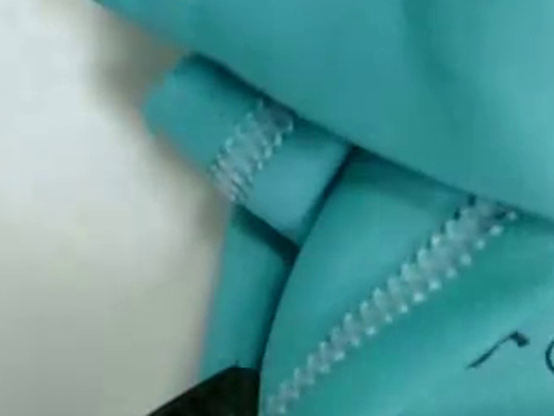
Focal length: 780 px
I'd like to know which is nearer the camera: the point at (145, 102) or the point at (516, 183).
point at (516, 183)
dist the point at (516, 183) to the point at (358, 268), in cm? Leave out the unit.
2.6
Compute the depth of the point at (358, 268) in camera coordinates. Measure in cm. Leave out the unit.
11.8
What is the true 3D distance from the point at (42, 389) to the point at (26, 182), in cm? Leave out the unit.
4.1
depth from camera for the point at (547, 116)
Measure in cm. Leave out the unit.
10.6
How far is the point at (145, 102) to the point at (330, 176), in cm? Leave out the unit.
3.2
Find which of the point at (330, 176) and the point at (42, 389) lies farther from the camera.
point at (42, 389)
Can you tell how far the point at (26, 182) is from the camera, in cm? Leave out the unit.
14.1
